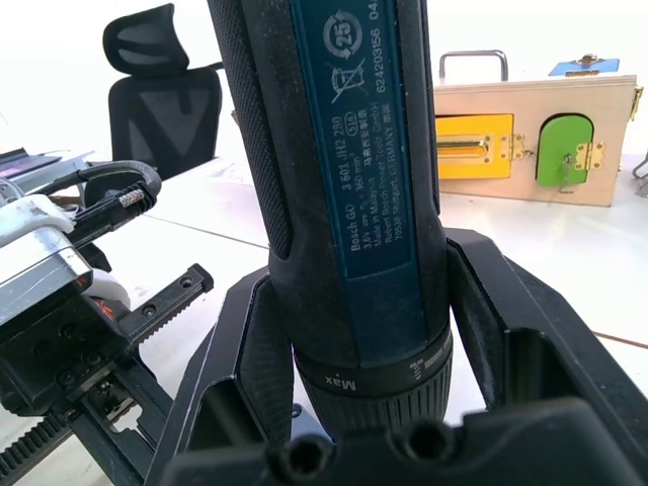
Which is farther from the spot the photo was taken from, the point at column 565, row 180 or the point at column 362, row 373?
The more distant is the point at column 565, row 180.
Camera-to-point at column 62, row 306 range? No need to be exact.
The camera is 13 cm from the point at column 62, row 306.
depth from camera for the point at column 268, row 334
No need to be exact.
Its depth is about 8 cm.
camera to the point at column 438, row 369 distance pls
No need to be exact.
It's about 9 cm away.
